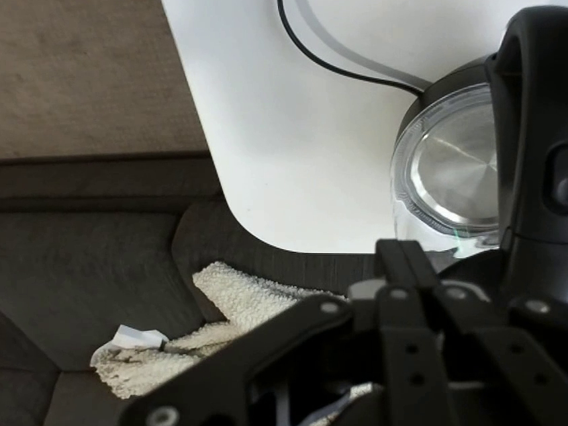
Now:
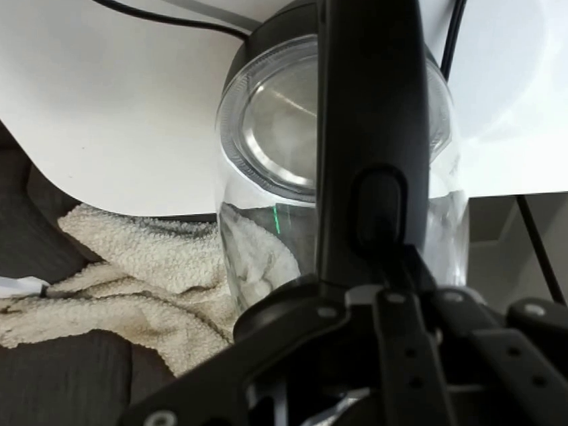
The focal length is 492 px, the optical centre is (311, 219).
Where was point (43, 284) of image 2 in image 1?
[163, 339]
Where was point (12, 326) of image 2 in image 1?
[130, 376]
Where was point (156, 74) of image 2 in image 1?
[341, 123]
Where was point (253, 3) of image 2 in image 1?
[429, 66]
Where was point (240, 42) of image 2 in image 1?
[414, 98]
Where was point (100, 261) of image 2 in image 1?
[218, 321]
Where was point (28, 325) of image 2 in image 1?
[143, 377]
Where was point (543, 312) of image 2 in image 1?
on the gripper
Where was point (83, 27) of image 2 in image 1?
[296, 84]
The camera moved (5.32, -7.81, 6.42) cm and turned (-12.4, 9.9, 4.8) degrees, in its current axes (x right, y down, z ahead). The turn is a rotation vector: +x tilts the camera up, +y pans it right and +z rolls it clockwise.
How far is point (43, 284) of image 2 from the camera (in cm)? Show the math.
Match in image 1: (163, 339)
Lens distortion: small
Without the rotation = (163, 339) rotated by (12.4, -9.9, -4.8) degrees = (77, 250)
Disparity in x = 77 - 43 = 34 px
Pixels from centre = 77 - 311 = -234 px
Depth = (focal length * move right - pixels from centre * move ahead) / disparity = (492 * 5.32 - (-234) * 6.42) / 34 = (2617.44 - (-1502.28)) / 34 = 4119.72 / 34 = 121.2 cm
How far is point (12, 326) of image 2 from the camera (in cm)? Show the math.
Match in image 1: (130, 376)
Lens distortion: small
Without the rotation = (130, 376) rotated by (12.4, -9.9, -4.8) degrees = (48, 291)
Disparity in x = 48 - 12 = 36 px
Pixels from centre = 48 - 311 = -263 px
Depth = (focal length * move right - pixels from centre * move ahead) / disparity = (492 * 5.32 - (-263) * 6.42) / 36 = (2617.44 - (-1688.46)) / 36 = 4305.9 / 36 = 119.6 cm
